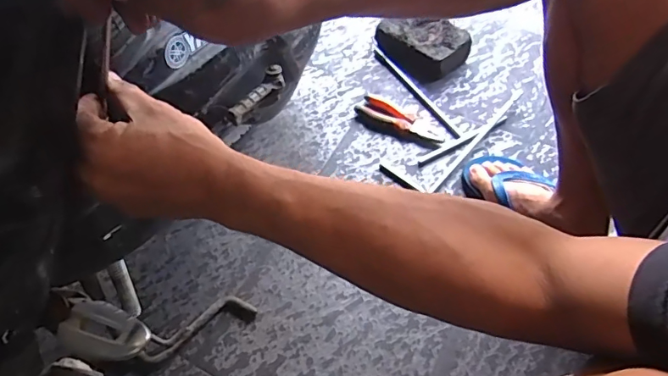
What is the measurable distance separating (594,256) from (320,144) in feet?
2.058

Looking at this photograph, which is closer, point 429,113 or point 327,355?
point 327,355

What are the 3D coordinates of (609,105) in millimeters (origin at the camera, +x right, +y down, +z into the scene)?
(284, -85, 491)

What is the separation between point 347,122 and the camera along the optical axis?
34.75 inches

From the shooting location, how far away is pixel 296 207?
0.324 m

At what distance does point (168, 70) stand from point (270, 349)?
16.20 inches

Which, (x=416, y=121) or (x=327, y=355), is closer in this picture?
(x=327, y=355)

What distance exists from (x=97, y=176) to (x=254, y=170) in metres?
0.102

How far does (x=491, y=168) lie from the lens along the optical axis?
78.0cm

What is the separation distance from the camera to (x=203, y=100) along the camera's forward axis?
44.0 centimetres

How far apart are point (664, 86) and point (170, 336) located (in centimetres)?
65.6

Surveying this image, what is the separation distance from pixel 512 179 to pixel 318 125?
1.160 feet

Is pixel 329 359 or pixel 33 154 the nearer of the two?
pixel 33 154

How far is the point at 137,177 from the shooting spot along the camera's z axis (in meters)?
0.319

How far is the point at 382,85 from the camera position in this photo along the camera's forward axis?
3.065 ft

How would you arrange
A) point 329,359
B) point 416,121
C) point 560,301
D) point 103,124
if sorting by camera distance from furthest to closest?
point 416,121, point 329,359, point 103,124, point 560,301

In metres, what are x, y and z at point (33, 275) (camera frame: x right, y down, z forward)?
(-0.201, 0.059, 0.318)

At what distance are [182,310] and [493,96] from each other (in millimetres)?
664

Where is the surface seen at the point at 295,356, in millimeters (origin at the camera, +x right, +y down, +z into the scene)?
(-52, 230, 646)

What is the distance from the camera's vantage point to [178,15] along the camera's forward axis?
0.282 m

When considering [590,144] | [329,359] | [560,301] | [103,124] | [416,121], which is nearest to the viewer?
[560,301]

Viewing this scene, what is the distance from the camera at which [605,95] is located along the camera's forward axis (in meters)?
0.490

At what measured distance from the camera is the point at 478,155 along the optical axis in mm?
832
